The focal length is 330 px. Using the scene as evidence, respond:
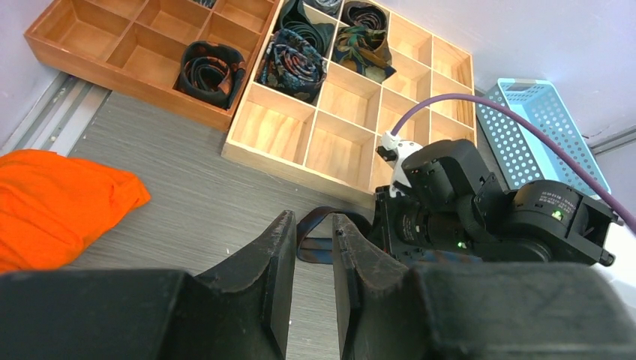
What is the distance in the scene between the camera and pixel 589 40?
668 millimetres

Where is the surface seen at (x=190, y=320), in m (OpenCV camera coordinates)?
(-0.014, 0.016, 0.036)

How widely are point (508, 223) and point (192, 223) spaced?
363 millimetres

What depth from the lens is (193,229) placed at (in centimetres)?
42.3

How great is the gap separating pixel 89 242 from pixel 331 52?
1.506 ft

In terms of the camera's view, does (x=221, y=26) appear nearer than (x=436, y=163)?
No

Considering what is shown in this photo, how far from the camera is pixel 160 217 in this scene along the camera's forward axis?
413 mm

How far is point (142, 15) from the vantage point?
1.527ft

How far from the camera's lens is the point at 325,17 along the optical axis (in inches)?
23.50

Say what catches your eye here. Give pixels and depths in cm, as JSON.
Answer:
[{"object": "orange cloth", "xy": [60, 202], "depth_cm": 33.4}]

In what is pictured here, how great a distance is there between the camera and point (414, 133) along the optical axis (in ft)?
2.090

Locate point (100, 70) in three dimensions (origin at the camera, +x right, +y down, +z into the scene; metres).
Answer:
(-0.282, -0.144, 0.416)

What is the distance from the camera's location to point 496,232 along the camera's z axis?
29.7 centimetres

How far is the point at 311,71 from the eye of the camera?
0.518 meters

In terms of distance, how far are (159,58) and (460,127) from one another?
0.553m

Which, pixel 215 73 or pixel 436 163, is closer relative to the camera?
pixel 436 163

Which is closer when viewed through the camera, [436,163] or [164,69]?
[436,163]

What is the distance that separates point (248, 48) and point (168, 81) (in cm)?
14.2
